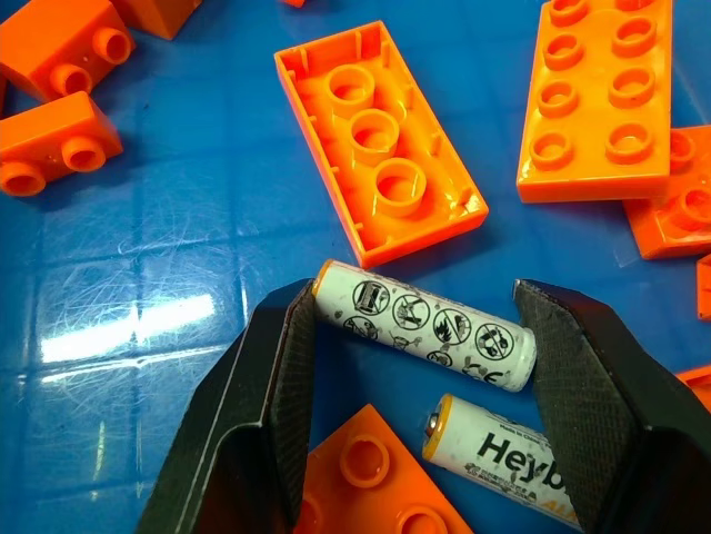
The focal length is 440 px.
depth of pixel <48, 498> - 0.09 metres
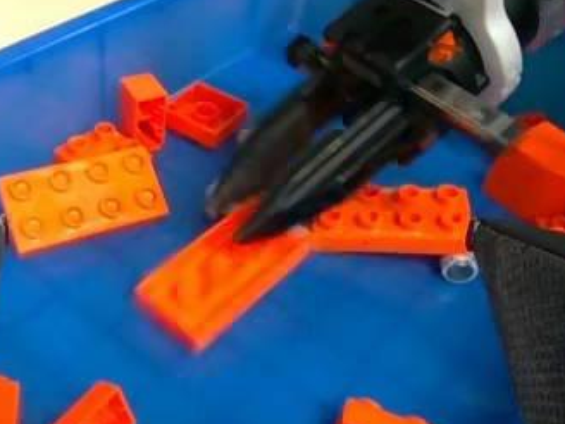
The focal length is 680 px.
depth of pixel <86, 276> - 0.24 metres
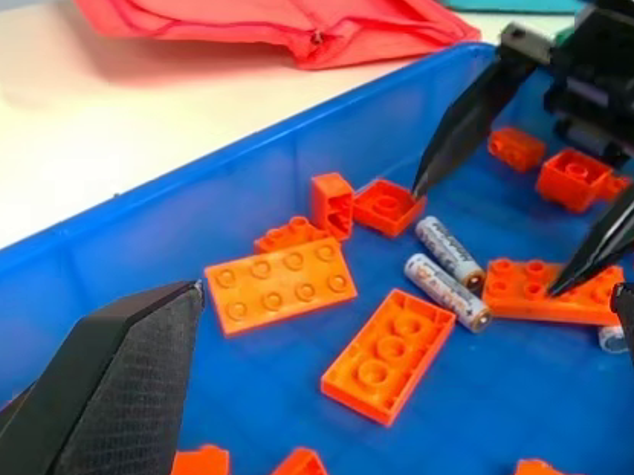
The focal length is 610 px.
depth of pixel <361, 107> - 0.31 metres
